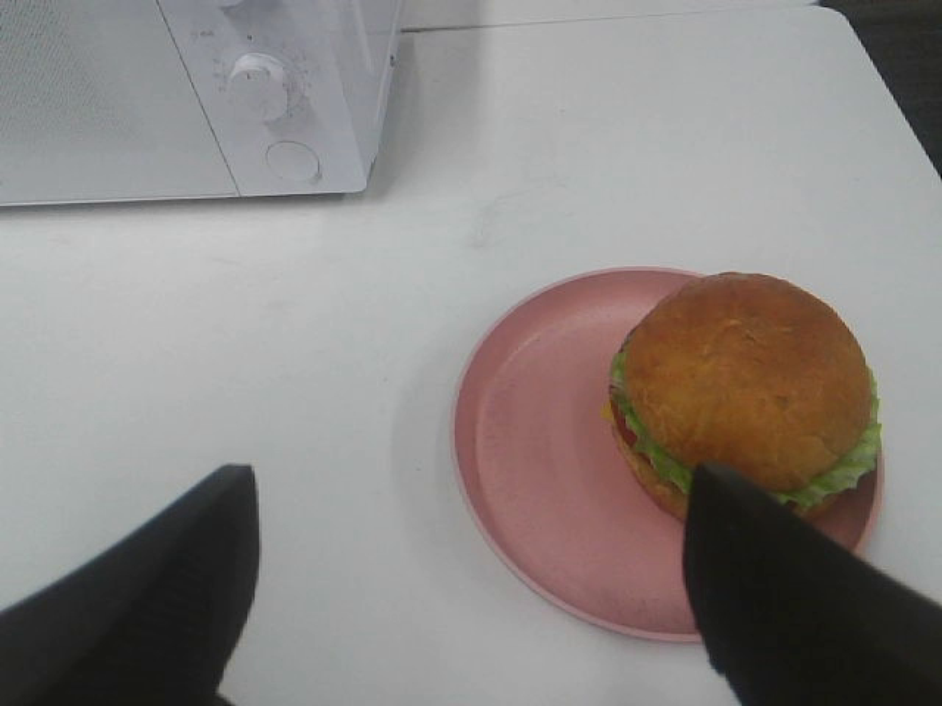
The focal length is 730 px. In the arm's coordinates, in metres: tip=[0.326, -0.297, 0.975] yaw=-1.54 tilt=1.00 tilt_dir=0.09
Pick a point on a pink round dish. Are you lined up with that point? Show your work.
Pink round dish: pixel (539, 456)
Where the gripper would land, going straight down: below the picture
Offset right in the picture ≈ 0.021 m
Offset up in the picture ≈ 0.126 m
Picture right, in the arm's axes = (cos(yaw), sin(yaw)) = (cos(-1.54), sin(-1.54)) = (0.031, -1.000)
Picture up, in the arm's axes = (-sin(yaw), cos(yaw)) = (1.000, 0.031)
Move = offset right × picture right + offset up × picture up = 0.021 × (0.031, -1.000) + 0.126 × (1.000, 0.031) = (0.127, -0.017) m
Target = tip + move = (0.326, -0.297) + (0.127, -0.017) = (0.453, -0.314) m
Length of the move = √(0.127² + (-0.017)²) = 0.128 m
Lined up (within 0.02 m)? 0.128 ≥ 0.02, so no
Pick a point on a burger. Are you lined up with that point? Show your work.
Burger: pixel (744, 386)
Where the gripper would land, going straight down: below the picture
Offset right in the picture ≈ 0.103 m
Offset up in the picture ≈ 0.111 m
Picture right, in the arm's axes = (cos(yaw), sin(yaw)) = (cos(-1.54), sin(-1.54)) = (0.031, -1.000)
Picture up, in the arm's axes = (-sin(yaw), cos(yaw)) = (1.000, 0.031)
Move = offset right × picture right + offset up × picture up = 0.103 × (0.031, -1.000) + 0.111 × (1.000, 0.031) = (0.114, -0.100) m
Target = tip + move = (0.326, -0.297) + (0.114, -0.100) = (0.440, -0.397) m
Length of the move = √(0.114² + (-0.100)²) = 0.152 m
Lined up (within 0.02 m)? 0.152 ≥ 0.02, so no
